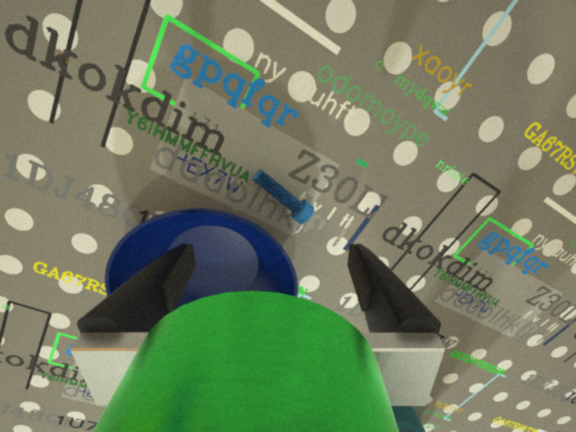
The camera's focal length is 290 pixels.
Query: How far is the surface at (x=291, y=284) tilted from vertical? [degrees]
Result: 24
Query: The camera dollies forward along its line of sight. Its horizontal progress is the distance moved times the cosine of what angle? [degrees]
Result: 64
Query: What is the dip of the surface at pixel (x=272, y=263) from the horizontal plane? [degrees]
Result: 45
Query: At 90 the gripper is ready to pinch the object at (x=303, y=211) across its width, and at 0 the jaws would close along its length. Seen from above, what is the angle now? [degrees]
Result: 42
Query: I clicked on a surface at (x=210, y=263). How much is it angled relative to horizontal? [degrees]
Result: 0
